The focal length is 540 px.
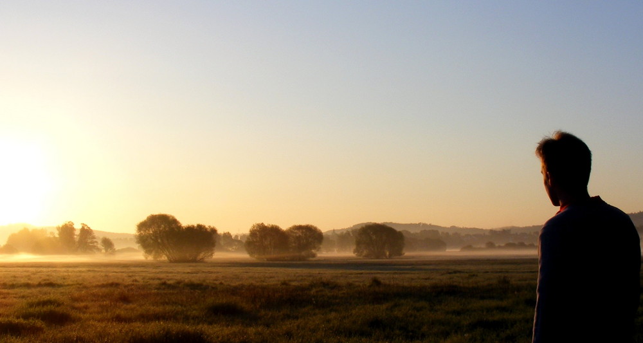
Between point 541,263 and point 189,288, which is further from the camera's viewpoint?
point 189,288

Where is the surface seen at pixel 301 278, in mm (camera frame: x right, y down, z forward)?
(-1313, 7190, 36250)

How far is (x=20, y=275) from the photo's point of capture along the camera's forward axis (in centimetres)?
4053

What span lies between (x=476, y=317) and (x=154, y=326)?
850cm

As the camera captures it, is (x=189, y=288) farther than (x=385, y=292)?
Yes

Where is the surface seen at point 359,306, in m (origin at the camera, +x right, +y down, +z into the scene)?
(1.22, 4.31, 17.27)

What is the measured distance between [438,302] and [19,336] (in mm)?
12859

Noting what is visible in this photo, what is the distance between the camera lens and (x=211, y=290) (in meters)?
24.2

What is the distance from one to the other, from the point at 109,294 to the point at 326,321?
35.4 ft

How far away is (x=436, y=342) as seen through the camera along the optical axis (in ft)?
38.0

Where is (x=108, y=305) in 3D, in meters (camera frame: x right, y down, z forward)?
(-6.95, 4.36, 17.64)

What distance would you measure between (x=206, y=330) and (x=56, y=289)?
16.7 meters

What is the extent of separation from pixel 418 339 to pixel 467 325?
2142mm

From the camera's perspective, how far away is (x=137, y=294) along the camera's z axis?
21016mm

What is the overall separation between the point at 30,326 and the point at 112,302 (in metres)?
5.47

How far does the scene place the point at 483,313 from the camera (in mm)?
15688

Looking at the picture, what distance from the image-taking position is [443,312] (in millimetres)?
15984

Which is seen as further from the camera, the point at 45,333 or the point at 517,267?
the point at 517,267

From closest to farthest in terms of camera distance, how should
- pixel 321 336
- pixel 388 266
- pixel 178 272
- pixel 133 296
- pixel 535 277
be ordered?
pixel 321 336 < pixel 133 296 < pixel 535 277 < pixel 178 272 < pixel 388 266

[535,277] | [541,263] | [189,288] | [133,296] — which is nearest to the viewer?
[541,263]

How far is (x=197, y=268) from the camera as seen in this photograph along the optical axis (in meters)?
67.1

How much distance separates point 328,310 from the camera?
16578mm

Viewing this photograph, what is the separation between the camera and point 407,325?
13766mm
